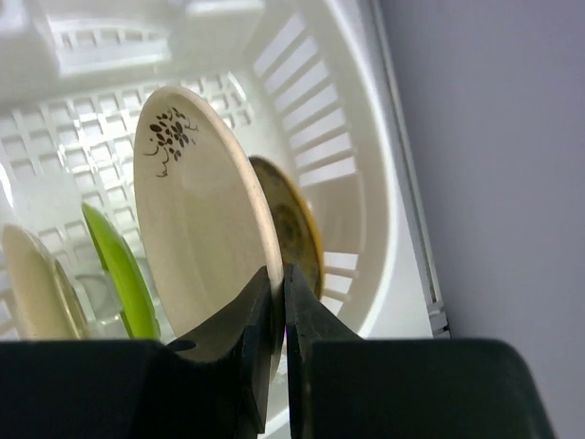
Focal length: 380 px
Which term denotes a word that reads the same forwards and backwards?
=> A palindrome.
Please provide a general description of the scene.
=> Several plates stand on edge in a white plastic basket with slotted sides and a grid-like base. Black gripper fingers at the bottom of the view appear to be holding one of the plates. A plain grey surface fills the right side of the photo.
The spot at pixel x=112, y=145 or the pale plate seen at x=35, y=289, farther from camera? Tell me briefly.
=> the spot at pixel x=112, y=145
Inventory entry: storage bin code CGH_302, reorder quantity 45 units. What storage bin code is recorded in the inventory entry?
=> The recorded storage bin code is CGH_302.
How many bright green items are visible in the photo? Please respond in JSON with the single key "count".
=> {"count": 1}
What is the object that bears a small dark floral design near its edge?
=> It is a cream-coloured plate.
